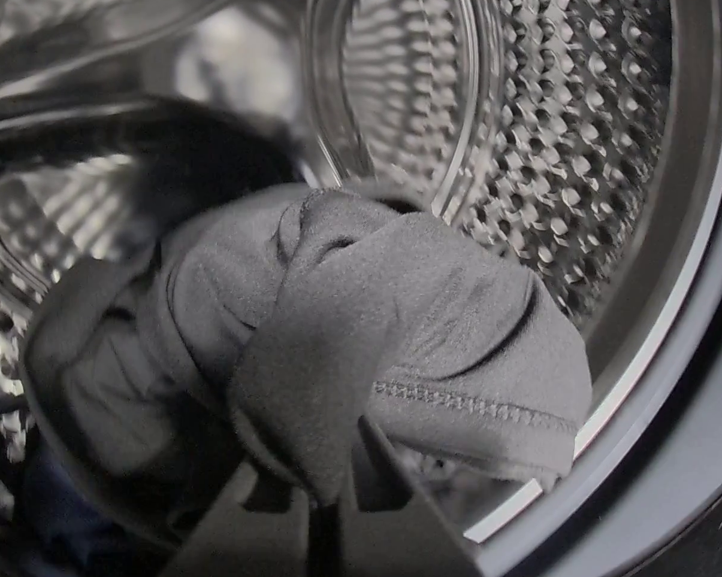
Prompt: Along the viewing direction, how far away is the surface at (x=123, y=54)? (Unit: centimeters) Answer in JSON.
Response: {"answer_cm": 11.3}

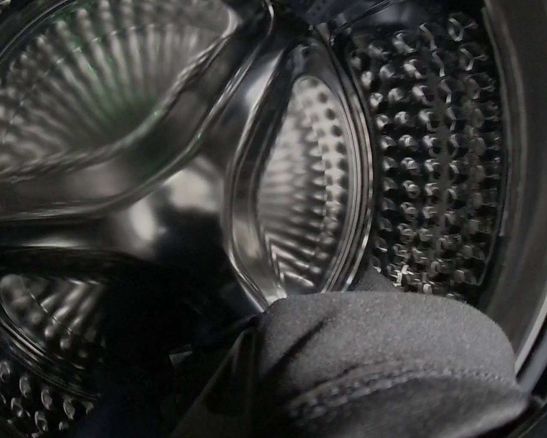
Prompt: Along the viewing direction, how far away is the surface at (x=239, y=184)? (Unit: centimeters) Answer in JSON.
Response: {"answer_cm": 18.0}

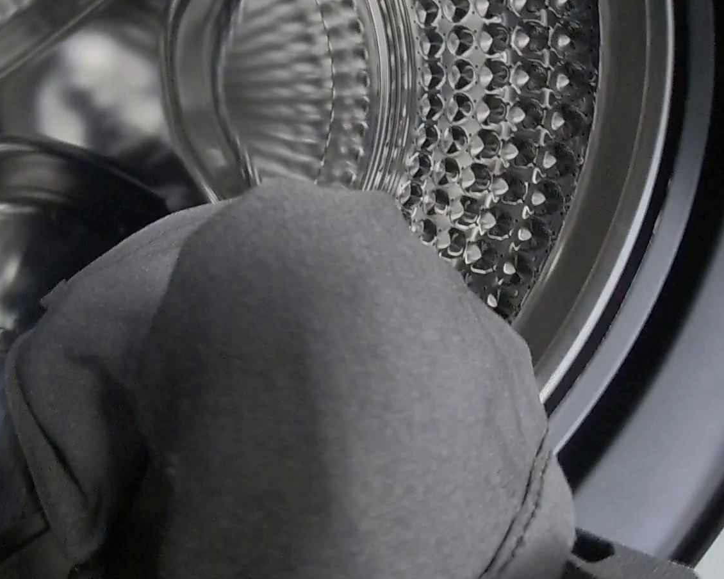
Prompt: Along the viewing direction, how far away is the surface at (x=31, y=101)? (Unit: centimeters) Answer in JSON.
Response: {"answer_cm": 10.8}

